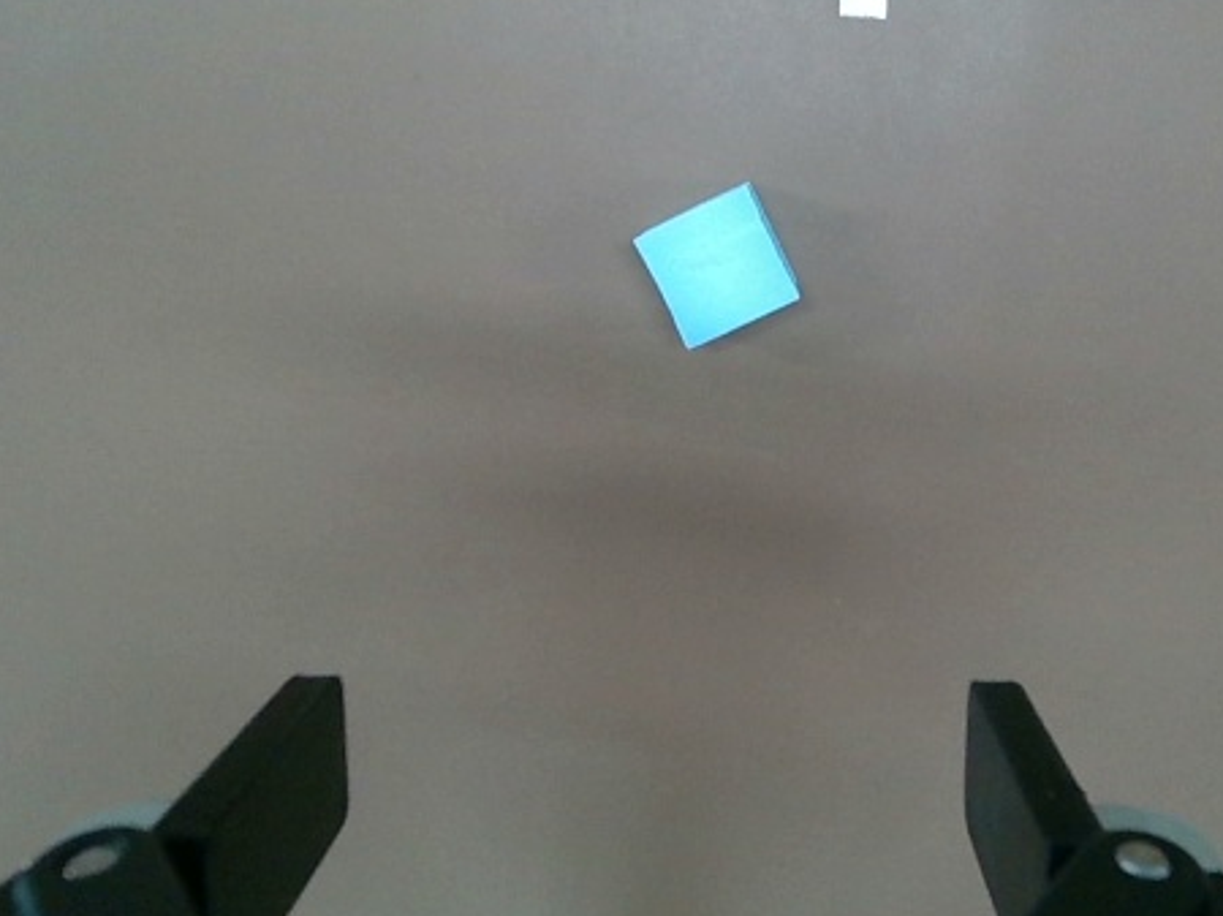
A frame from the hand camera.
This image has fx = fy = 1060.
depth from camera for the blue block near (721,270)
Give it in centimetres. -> The blue block near (721,270) sits about 50.9 centimetres away.
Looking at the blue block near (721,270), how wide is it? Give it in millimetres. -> I'd put it at 60 millimetres.
